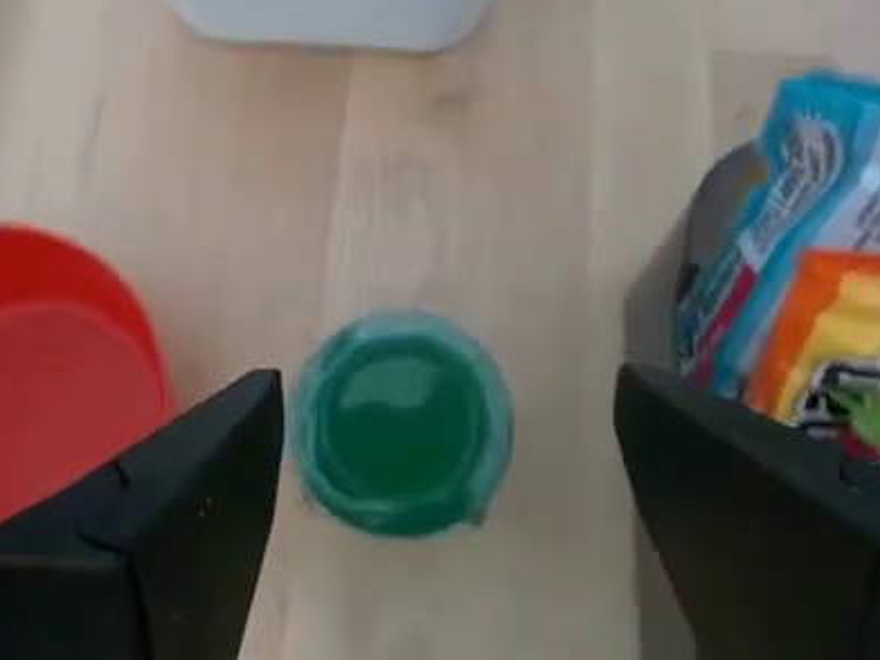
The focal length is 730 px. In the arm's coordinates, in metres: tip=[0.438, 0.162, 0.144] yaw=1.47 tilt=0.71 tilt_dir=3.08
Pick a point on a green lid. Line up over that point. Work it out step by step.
Green lid: pixel (403, 408)
Where the gripper would land: (436, 421)
Offset right in the picture ≈ -0.006 m
Offset up in the picture ≈ 0.002 m
Picture right, in the arm's axes = (cos(yaw), sin(yaw)) = (cos(1.47), sin(1.47)) = (0.101, 0.995)
Picture up, in the arm's axes = (-sin(yaw), cos(yaw)) = (-0.995, 0.101)
Move = offset right · picture right + offset up · picture up = -0.006 · (0.101, 0.995) + 0.002 · (-0.995, 0.101) = (-0.003, -0.006) m
Target = tip + move = (0.438, 0.162) + (-0.003, -0.006) = (0.435, 0.156) m
Distance to move = √((-0.003)² + (-0.006)²) = 0.007 m
Lined up before moving (within 0.02 m)? 0.007 < 0.02, so yes
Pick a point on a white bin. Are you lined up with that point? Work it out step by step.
White bin: pixel (408, 5)
Where the gripper would land: (436, 421)
Offset right in the picture ≈ -0.002 m
Offset up in the picture ≈ 0.151 m
Picture right, in the arm's axes = (cos(yaw), sin(yaw)) = (cos(1.47), sin(1.47)) = (0.101, 0.995)
Picture up, in the arm's axes = (-sin(yaw), cos(yaw)) = (-0.995, 0.101)
Move = offset right · picture right + offset up · picture up = -0.002 · (0.101, 0.995) + 0.151 · (-0.995, 0.101) = (-0.150, 0.013) m
Target = tip + move = (0.438, 0.162) + (-0.150, 0.013) = (0.288, 0.175) m
Distance to move = √((-0.150)² + 0.013²) = 0.151 m
Lined up (within 0.02 m)? 0.151 ≥ 0.02, so no
